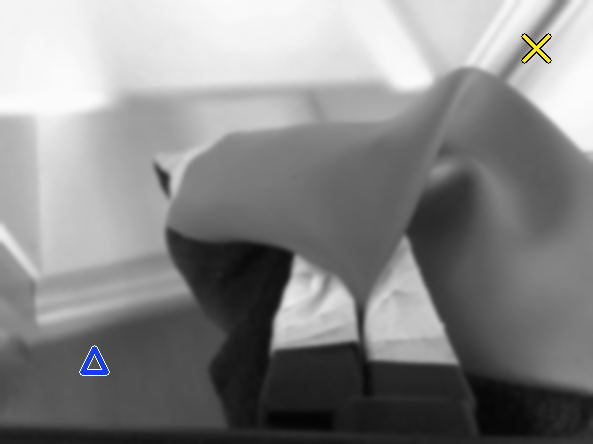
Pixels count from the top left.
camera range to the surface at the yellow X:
51.6 centimeters
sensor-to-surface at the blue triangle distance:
81.8 centimeters
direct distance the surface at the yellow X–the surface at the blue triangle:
94.0 centimeters
